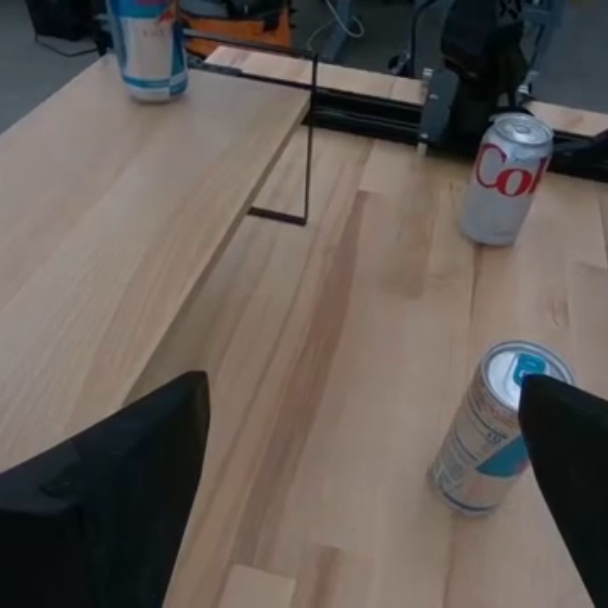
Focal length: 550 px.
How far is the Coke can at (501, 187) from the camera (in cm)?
52.6
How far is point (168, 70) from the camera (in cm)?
42.6
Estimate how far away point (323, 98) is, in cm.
73.4
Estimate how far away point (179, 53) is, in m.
0.428
